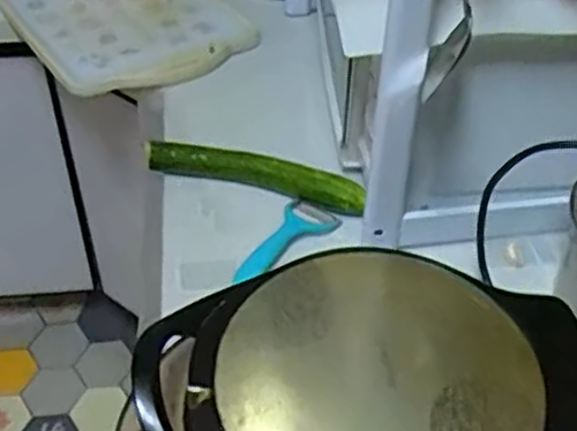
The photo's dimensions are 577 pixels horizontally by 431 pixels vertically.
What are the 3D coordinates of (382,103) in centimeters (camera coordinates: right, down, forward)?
(8.3, -9.9, 68.4)

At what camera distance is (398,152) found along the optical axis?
0.73 m

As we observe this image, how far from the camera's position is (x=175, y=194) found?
0.88m

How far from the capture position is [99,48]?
1.09 metres

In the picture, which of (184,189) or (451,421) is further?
(184,189)

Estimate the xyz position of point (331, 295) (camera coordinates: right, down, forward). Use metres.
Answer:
(0.036, 0.066, 0.635)

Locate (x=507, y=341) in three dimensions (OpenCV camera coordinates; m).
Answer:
(0.172, 0.099, 0.607)

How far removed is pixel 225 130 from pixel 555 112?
453 mm

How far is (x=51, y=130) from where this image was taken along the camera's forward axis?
1.77 metres

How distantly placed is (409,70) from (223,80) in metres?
0.45

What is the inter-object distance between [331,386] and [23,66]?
3.938 feet

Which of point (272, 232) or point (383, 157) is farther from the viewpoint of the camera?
point (272, 232)

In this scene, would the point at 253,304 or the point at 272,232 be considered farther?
the point at 272,232

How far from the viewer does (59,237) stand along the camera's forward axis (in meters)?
2.07

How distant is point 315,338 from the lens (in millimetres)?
603

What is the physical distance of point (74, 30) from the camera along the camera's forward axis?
1149mm

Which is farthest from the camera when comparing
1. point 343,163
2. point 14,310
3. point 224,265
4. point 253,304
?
point 14,310

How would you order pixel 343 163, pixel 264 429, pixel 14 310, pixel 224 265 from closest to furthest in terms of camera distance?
pixel 264 429 → pixel 224 265 → pixel 343 163 → pixel 14 310

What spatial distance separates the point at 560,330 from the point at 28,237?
66.01 inches

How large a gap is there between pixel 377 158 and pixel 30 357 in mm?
1112

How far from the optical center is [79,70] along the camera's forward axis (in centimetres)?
105.9

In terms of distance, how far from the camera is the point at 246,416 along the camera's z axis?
1.831 ft

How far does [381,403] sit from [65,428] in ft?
3.62
